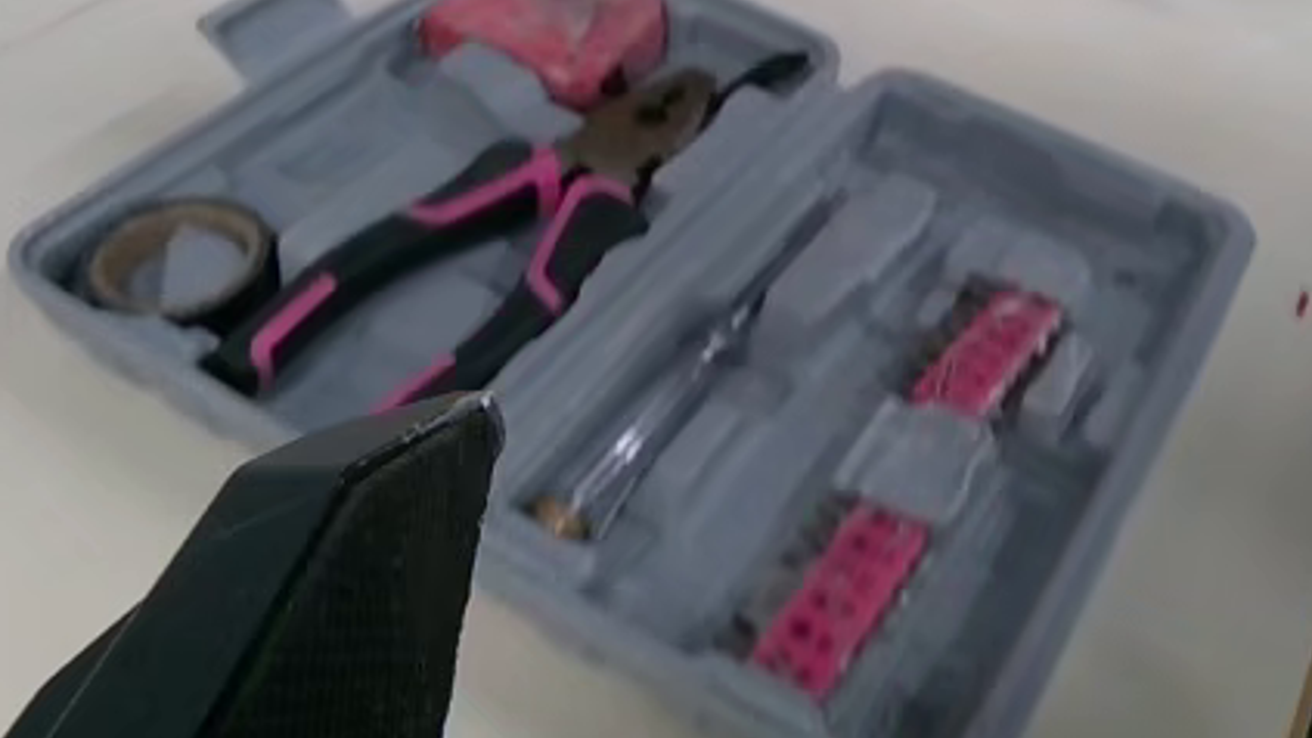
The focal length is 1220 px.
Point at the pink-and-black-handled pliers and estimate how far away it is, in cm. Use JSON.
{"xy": [578, 184], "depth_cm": 30.6}
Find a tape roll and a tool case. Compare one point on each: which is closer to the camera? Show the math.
Tape roll: pixel (193, 262), depth ≈ 28.0 cm
Tool case: pixel (854, 559), depth ≈ 24.2 cm
Compare the depths: 24.2 < 28.0
Closer: tool case
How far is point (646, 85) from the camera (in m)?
0.343
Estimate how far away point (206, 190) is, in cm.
30.0
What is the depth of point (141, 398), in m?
0.261
